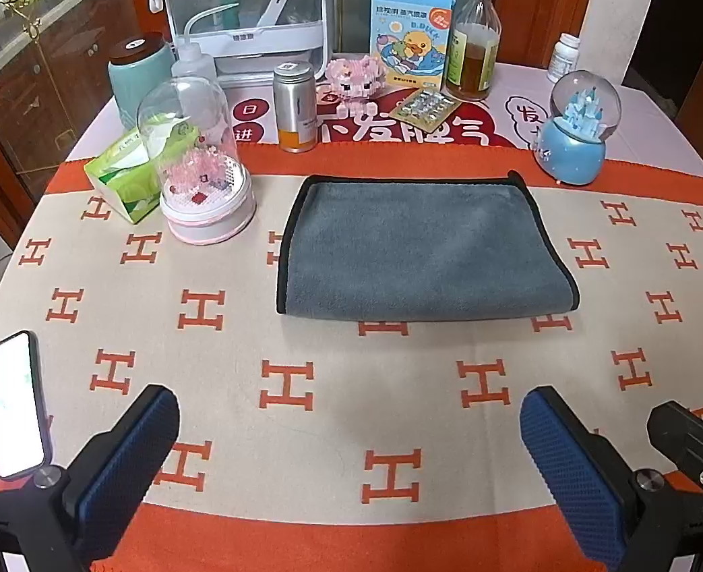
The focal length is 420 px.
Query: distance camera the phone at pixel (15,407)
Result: about 0.309 m
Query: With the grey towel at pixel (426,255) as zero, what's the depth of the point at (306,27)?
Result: about 0.111 m
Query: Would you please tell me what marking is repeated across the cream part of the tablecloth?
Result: It is covered with repeated orange letter H shapes.
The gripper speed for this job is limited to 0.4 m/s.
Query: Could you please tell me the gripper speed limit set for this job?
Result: 0.4 m/s
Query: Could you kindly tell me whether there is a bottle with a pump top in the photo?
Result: Yes, there is a pump-top bottle near the back left.
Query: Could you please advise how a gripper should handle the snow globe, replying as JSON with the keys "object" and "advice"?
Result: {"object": "snow globe", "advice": "Please grip it gently by its base, keep it upright and avoid squeezing the clear dome."}
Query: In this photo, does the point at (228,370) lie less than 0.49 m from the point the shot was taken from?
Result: yes
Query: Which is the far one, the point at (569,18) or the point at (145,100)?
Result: the point at (569,18)
